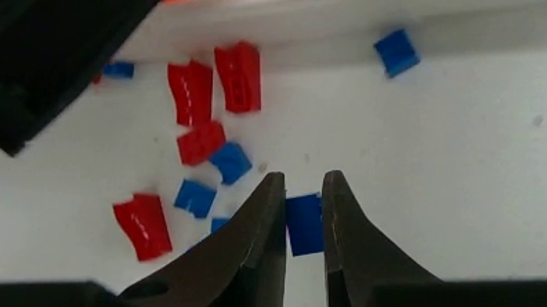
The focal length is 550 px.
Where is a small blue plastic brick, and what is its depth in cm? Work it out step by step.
Pixel: (395, 47)
Endpoints: (388, 36), (405, 70)
Apparent size = √((405 - 388)² + (70 - 36)²) = 38 px
Actual size ≈ 1.8 cm
Depth = focal length · actual size / apparent size = 550 · 1.8 / 38 = 26.1 cm
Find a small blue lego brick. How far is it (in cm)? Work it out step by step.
Pixel: (229, 158)
Endpoints: (221, 148), (239, 177)
Apparent size = √((239 - 221)² + (177 - 148)²) = 34 px
Actual size ≈ 1.7 cm
Depth = focal length · actual size / apparent size = 550 · 1.7 / 34 = 27.5 cm
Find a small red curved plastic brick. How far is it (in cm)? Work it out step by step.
Pixel: (189, 80)
Endpoints: (189, 62), (189, 126)
Apparent size = 126 - 62 = 64 px
Actual size ≈ 3.3 cm
Depth = focal length · actual size / apparent size = 550 · 3.3 / 64 = 28.4 cm
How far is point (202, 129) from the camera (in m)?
0.277
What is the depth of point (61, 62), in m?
0.142
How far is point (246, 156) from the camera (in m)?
0.273
